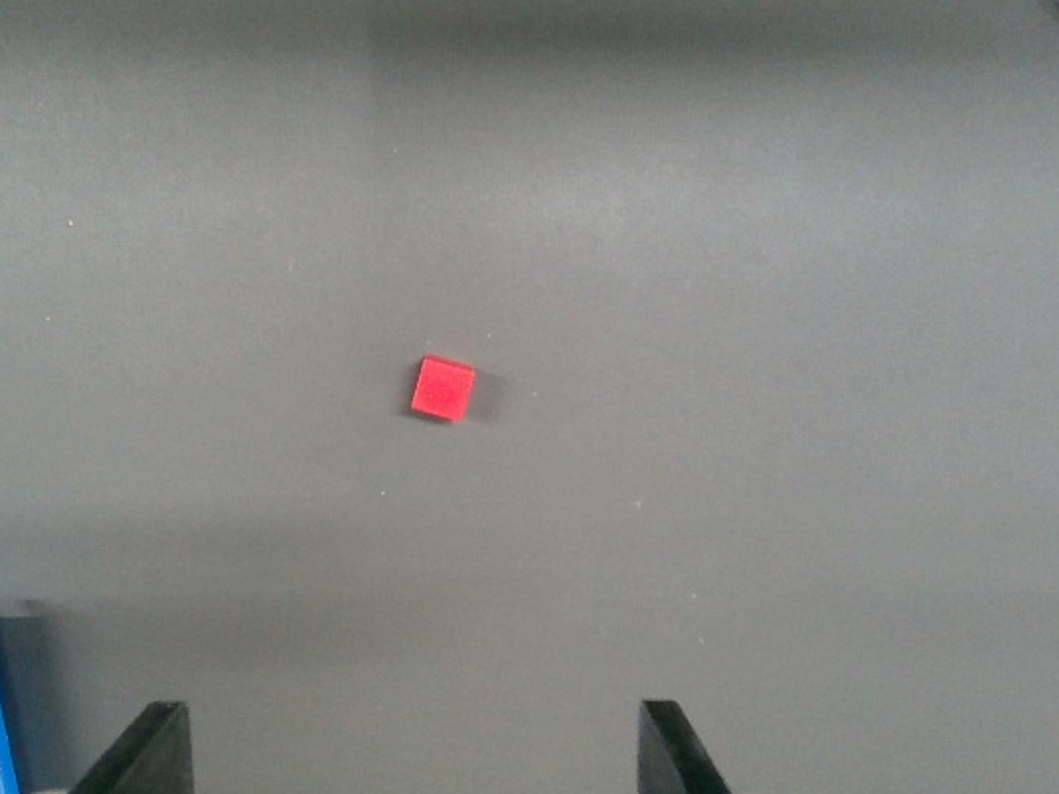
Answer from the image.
- the red cube broader than 0.059m
[a] Yes [b] No
- [b] No
